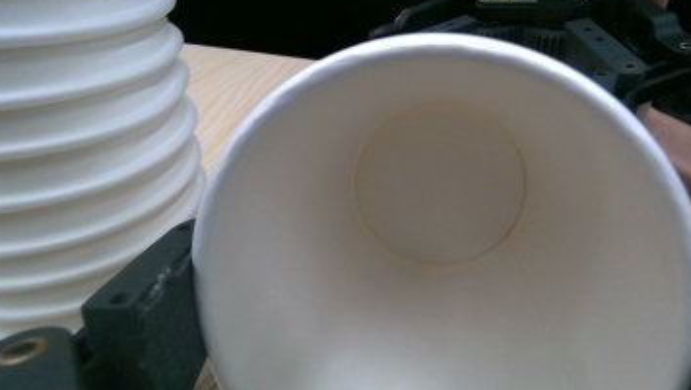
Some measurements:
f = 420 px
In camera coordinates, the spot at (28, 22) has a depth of four inches.
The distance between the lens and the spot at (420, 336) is four inches.
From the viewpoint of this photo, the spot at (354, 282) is four inches away.
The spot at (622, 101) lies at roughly five inches from the camera.
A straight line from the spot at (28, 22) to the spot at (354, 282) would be four inches long.
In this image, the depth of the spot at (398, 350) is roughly four inches.
